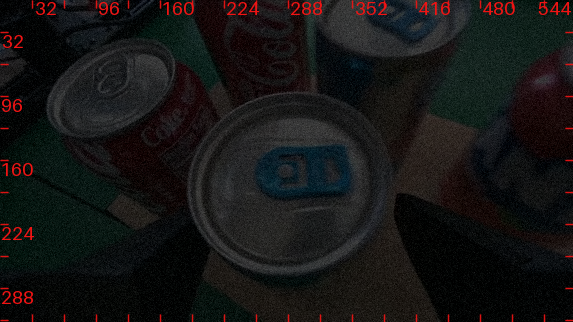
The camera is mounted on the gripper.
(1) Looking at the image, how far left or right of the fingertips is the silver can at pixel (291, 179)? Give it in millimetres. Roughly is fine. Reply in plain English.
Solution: Should be 9mm left.
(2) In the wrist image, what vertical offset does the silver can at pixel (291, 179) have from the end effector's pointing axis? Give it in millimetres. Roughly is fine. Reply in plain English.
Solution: A correction of 23mm up.
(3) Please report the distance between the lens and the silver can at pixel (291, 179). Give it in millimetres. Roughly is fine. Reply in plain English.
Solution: It's roughly 80mm from the lens.
